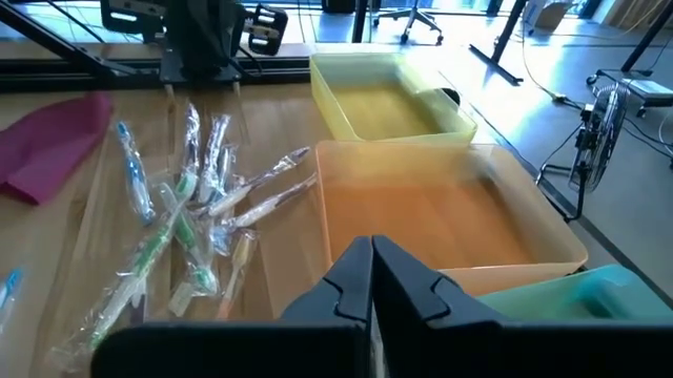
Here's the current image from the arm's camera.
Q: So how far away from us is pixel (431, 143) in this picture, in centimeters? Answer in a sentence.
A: The range from the camera to pixel (431, 143) is 44.2 cm.
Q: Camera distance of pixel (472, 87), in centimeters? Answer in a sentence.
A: The depth of pixel (472, 87) is 273.9 cm.
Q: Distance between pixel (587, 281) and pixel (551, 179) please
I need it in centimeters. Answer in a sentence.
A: The straight-line distance between pixel (587, 281) and pixel (551, 179) is 189.6 cm.
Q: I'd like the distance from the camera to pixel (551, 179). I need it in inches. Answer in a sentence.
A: The depth of pixel (551, 179) is 76.9 in.
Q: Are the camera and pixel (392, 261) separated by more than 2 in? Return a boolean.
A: true
